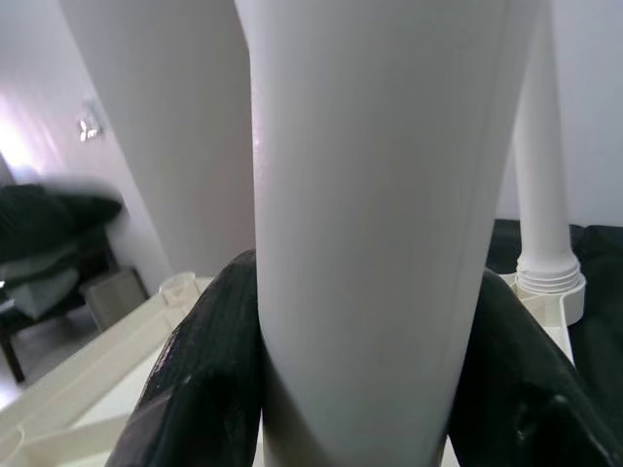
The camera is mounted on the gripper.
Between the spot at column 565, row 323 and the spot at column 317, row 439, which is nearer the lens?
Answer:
the spot at column 317, row 439
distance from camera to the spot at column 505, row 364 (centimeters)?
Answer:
around 5.7 cm
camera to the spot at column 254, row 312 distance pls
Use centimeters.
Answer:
around 6.4 cm
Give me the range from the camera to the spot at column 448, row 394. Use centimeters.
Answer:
around 6.2 cm
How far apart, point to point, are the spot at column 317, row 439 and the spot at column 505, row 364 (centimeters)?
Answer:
around 3.0 cm
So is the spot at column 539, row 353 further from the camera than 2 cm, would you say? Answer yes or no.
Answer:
yes
